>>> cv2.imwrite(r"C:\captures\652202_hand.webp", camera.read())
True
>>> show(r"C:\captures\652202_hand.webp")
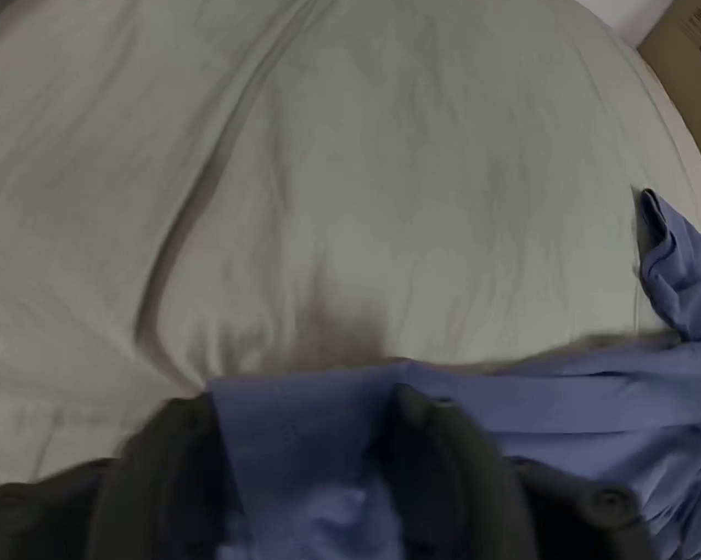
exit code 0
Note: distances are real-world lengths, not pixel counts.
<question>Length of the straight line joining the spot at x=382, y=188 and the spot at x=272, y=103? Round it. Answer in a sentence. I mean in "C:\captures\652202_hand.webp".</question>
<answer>The estimated distance from the spot at x=272, y=103 to the spot at x=382, y=188 is 7 cm.</answer>
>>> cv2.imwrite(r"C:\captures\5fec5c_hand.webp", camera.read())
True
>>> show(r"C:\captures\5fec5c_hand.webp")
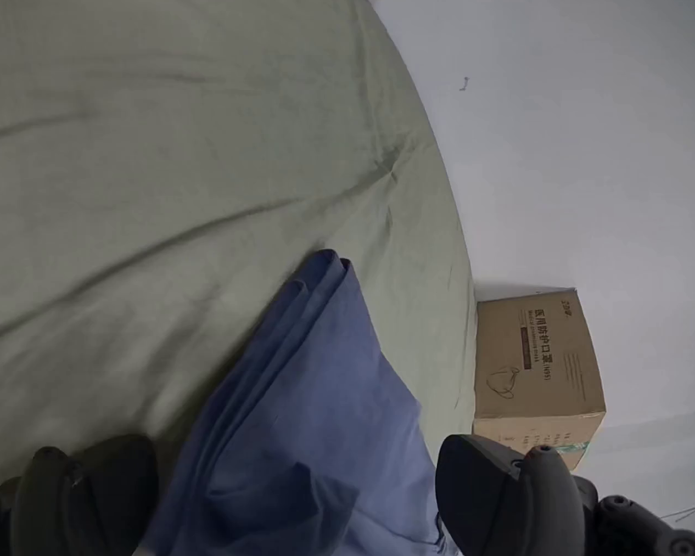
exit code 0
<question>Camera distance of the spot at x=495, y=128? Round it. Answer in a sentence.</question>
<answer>The spot at x=495, y=128 has a depth from the camera of 93 cm.</answer>
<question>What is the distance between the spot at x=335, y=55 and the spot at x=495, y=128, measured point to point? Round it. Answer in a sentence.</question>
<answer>In the real scene, the spot at x=335, y=55 and the spot at x=495, y=128 are separated by 87 cm, point to point.</answer>
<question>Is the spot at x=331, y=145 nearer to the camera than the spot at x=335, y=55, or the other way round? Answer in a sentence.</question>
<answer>Of the spot at x=335, y=55 and the spot at x=331, y=145, nearest the camera position is the spot at x=331, y=145.</answer>
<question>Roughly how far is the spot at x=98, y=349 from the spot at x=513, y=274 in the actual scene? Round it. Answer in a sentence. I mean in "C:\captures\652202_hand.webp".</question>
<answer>Measured point to point, the spot at x=98, y=349 and the spot at x=513, y=274 are 17 cm apart.</answer>
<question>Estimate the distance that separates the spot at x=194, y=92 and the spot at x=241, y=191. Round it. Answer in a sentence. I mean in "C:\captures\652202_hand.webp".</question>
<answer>Taking depth into account, the spot at x=194, y=92 and the spot at x=241, y=191 are 7 cm apart.</answer>
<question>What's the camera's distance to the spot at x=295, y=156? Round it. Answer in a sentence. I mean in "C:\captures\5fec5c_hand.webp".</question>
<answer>The estimated depth of the spot at x=295, y=156 from the camera is 17 cm.</answer>
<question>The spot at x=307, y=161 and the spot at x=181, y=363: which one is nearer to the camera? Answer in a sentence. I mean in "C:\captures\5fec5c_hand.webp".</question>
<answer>Of the spot at x=181, y=363 and the spot at x=307, y=161, the one nearer the lens is the spot at x=181, y=363.</answer>
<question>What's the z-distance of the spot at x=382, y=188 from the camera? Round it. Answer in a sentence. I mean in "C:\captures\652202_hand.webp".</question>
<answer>Seen from the camera, the spot at x=382, y=188 lies at a depth of 12 cm.</answer>
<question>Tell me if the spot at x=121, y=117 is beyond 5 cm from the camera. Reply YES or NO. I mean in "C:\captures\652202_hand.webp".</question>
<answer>YES</answer>
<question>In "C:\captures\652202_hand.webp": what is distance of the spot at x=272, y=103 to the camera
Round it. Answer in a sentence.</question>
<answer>The distance from the camera to the spot at x=272, y=103 is 13 cm.</answer>
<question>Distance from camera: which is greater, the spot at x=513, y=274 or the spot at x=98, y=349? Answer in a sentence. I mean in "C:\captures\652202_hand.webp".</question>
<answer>Looking at the spot at x=513, y=274 and the spot at x=98, y=349, the one further back is the spot at x=513, y=274.</answer>
